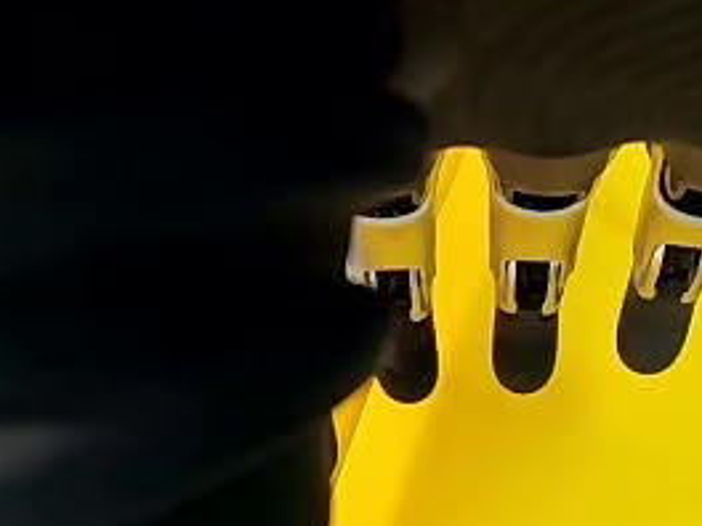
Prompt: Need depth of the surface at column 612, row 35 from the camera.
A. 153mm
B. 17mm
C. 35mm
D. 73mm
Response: D.

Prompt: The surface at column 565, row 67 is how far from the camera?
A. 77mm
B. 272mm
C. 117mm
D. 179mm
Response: A.

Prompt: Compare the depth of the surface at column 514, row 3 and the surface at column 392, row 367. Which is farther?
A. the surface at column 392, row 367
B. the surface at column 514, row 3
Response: A.

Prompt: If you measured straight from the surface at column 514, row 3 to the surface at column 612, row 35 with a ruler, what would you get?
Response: 10mm

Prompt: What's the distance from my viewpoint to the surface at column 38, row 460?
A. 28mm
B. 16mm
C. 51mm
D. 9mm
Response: C.

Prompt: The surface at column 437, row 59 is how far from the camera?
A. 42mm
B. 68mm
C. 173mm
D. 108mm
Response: B.

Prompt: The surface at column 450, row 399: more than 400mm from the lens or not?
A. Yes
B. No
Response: B.

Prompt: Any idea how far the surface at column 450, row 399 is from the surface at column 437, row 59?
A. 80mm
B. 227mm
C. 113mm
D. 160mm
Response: D.

